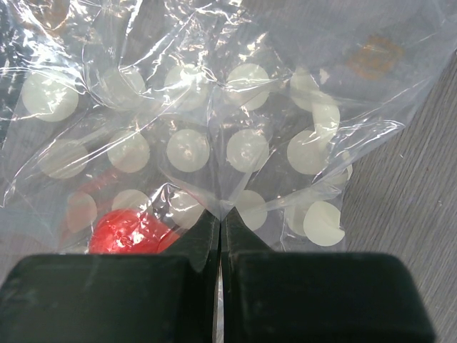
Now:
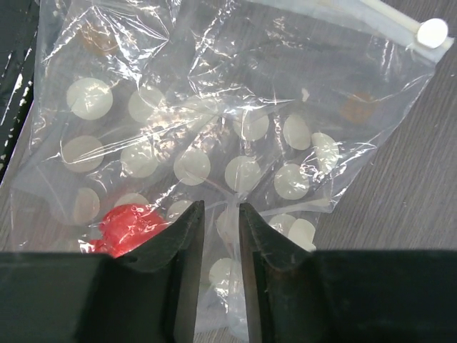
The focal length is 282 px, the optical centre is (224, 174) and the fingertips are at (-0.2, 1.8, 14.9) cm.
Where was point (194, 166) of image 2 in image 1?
[190, 151]
